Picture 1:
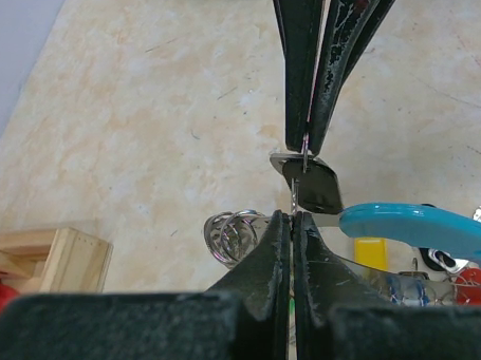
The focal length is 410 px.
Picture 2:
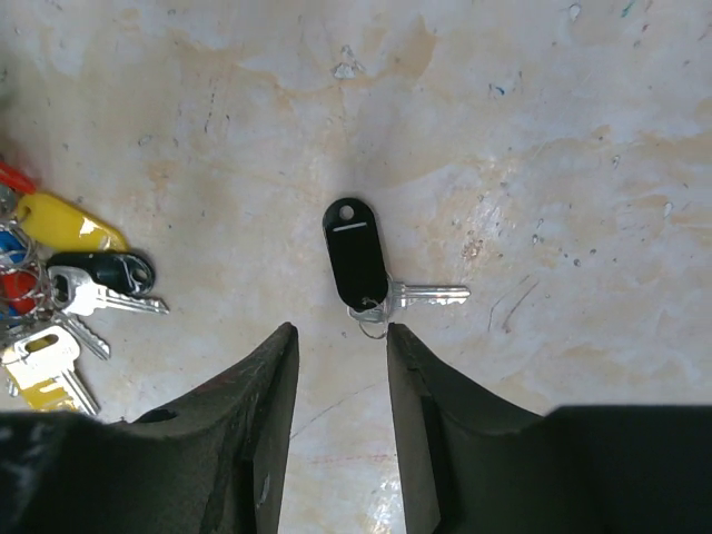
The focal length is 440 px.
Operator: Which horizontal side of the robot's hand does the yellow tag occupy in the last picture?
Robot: left
